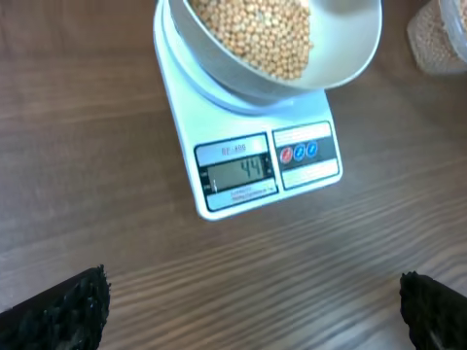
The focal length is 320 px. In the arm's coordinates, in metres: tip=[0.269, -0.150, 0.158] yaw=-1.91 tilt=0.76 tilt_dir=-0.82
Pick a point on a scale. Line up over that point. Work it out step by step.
Scale: pixel (260, 151)
Spot straight below the gripper: (174, 256)
Offset right in the picture ≈ 0.064 m
Offset up in the picture ≈ 0.089 m
Picture right, in the arm's axes = (cos(yaw), sin(yaw)) = (cos(-1.91), sin(-1.91)) = (-0.333, -0.943)
Picture up, in the arm's axes = (-sin(yaw), cos(yaw)) = (0.943, -0.333)
Move = offset right * picture right + offset up * picture up = 0.064 * (-0.333, -0.943) + 0.089 * (0.943, -0.333) = (0.063, -0.090) m
Goal = tip + move = (0.269, -0.150) + (0.063, -0.090) = (0.332, -0.240) m
Length of the move = sqrt(0.063^2 + (-0.090)^2) = 0.110 m
Lined up before the move (within 0.02 m)? 0.110 >= 0.02, so no
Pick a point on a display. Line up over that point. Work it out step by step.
Display: pixel (236, 173)
Spot straight below the gripper: (174, 256)
Offset right in the picture ≈ 0.045 m
Offset up in the picture ≈ 0.069 m
Picture right, in the arm's axes = (cos(yaw), sin(yaw)) = (cos(-1.91), sin(-1.91)) = (-0.333, -0.943)
Picture up, in the arm's axes = (-sin(yaw), cos(yaw)) = (0.943, -0.333)
Move = offset right * picture right + offset up * picture up = 0.045 * (-0.333, -0.943) + 0.069 * (0.943, -0.333) = (0.050, -0.065) m
Goal = tip + move = (0.269, -0.150) + (0.050, -0.065) = (0.319, -0.215) m
Length of the move = sqrt(0.050^2 + (-0.065)^2) = 0.082 m
Lined up before the move (within 0.02 m)? 0.082 >= 0.02, so no
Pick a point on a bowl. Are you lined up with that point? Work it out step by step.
Bowl: pixel (344, 19)
Spot straight below the gripper: (174, 256)
Offset right in the picture ≈ 0.119 m
Offset up in the picture ≈ 0.200 m
Picture right, in the arm's axes = (cos(yaw), sin(yaw)) = (cos(-1.91), sin(-1.91)) = (-0.333, -0.943)
Picture up, in the arm's axes = (-sin(yaw), cos(yaw)) = (0.943, -0.333)
Move = offset right * picture right + offset up * picture up = 0.119 * (-0.333, -0.943) + 0.200 * (0.943, -0.333) = (0.149, -0.179) m
Goal = tip + move = (0.269, -0.150) + (0.149, -0.179) = (0.418, -0.329) m
Length of the move = sqrt(0.149^2 + (-0.179)^2) = 0.233 m
Lined up (within 0.02 m)? 0.233 >= 0.02, so no
